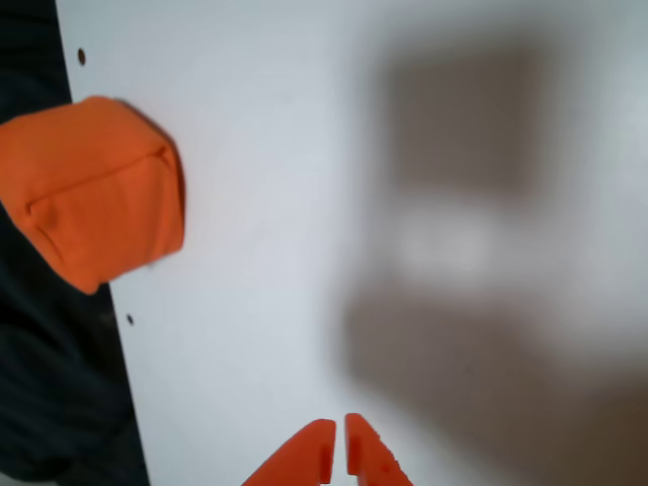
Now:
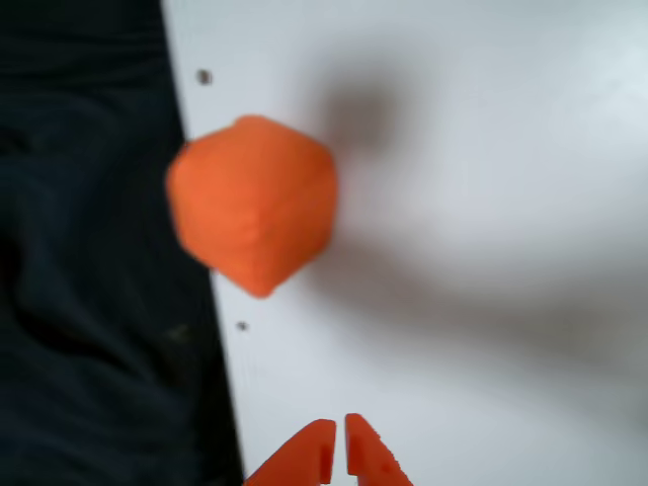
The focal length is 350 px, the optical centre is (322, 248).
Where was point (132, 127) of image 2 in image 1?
hidden
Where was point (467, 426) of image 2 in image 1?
out of view
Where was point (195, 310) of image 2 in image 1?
hidden
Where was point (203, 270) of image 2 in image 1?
hidden
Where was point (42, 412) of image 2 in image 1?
out of view
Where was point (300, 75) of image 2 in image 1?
[148, 57]
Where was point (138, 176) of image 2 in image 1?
hidden
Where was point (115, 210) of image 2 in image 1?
hidden
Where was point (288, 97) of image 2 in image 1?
[141, 81]
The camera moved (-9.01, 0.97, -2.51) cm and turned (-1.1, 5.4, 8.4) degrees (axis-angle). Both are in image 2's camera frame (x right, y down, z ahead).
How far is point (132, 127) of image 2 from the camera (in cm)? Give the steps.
Match in image 1: hidden, so can't triangulate
Depth ≈ 26.3 cm
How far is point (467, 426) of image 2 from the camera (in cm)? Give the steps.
Match in image 1: out of view, so can't triangulate
Depth ≈ 20.6 cm
